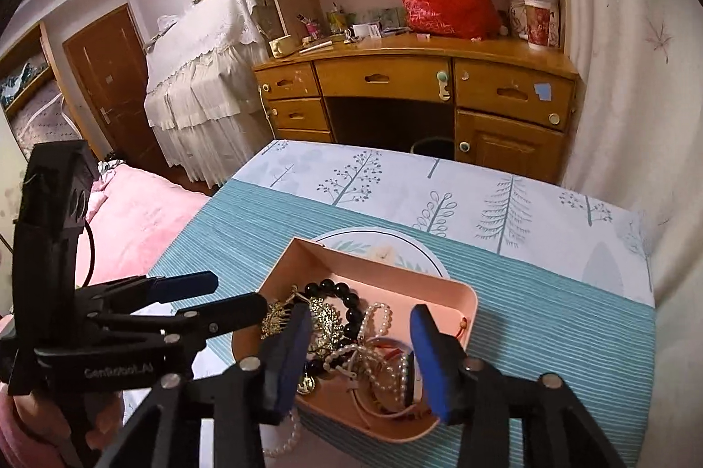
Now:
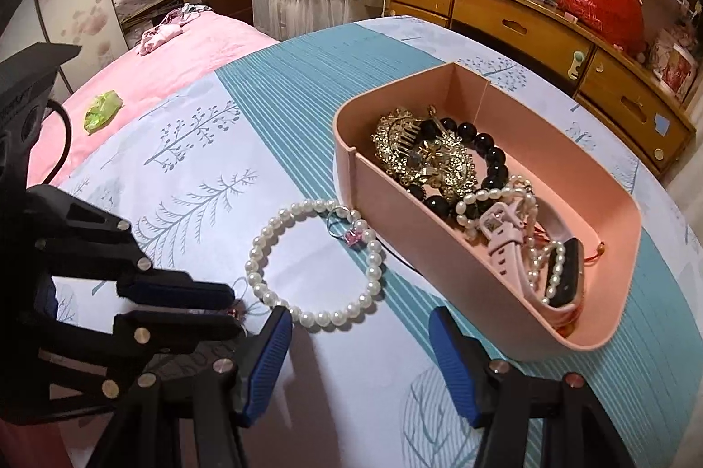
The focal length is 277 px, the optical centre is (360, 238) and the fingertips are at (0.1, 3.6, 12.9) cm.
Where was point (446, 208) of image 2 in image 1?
[320, 366]
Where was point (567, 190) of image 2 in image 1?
[418, 293]
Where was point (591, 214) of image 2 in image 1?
[446, 301]
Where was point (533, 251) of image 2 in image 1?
[389, 368]
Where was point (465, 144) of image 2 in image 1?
[328, 297]
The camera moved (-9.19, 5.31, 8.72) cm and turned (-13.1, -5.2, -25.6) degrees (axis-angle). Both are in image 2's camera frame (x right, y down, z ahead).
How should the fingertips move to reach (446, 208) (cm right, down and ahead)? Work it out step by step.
Same point in image 1: (320, 366)
Lens distortion: too large to triangulate
Depth ≈ 14.5 cm
Right of the camera ≈ 4.7 cm
Down from the camera ≈ -1.6 cm
From the fingertips = (right, down, depth) − fingertips = (4.7, -1.6, 14.5) − (0.1, 3.6, 12.9) = (4.6, -5.2, 1.6) cm
Is that point where the fingertips would close? no
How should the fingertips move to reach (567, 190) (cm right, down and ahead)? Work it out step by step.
Same point in image 1: (418, 293)
Lens distortion: too large to triangulate
Depth ≈ 15.8 cm
Right of the camera ≈ 15.0 cm
Down from the camera ≈ -3.5 cm
From the fingertips = (right, down, depth) − fingertips = (15.0, -3.5, 15.8) − (0.1, 3.6, 12.9) = (14.9, -7.1, 2.9) cm
Is that point where the fingertips would close? no
